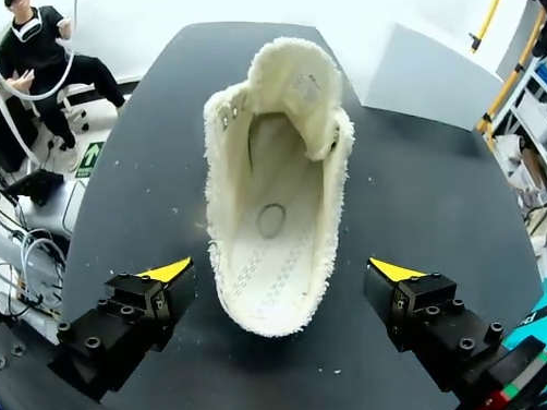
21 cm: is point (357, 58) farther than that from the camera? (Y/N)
Y
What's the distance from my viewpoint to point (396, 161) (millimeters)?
Approx. 253 mm
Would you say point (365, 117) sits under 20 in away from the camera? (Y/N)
Y
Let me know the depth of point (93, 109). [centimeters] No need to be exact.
Approx. 134 cm
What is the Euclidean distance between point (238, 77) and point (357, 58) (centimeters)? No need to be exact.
Approx. 19 cm
